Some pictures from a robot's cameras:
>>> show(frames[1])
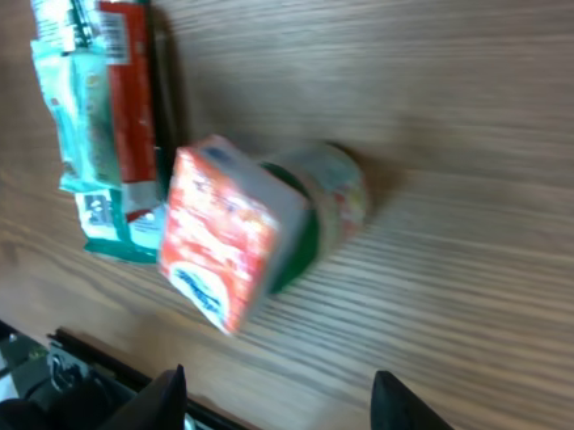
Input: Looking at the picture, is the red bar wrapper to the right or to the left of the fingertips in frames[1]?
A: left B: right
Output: A
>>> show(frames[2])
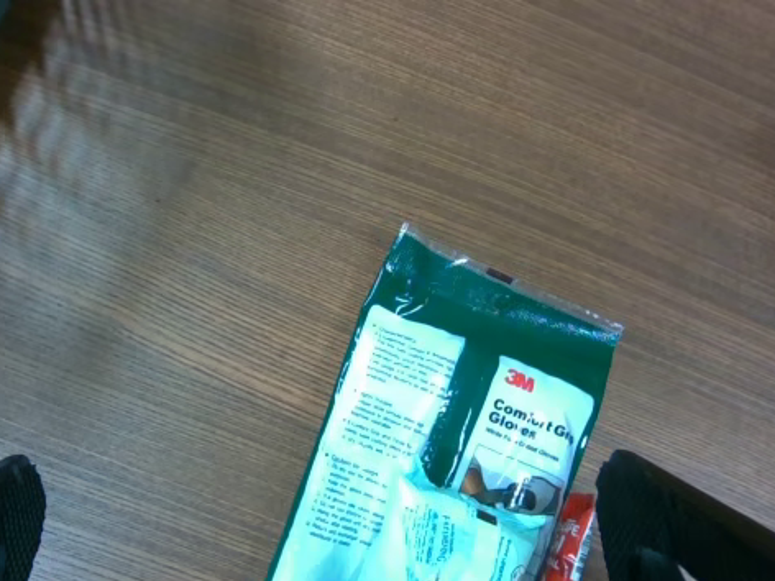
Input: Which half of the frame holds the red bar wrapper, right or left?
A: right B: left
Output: A
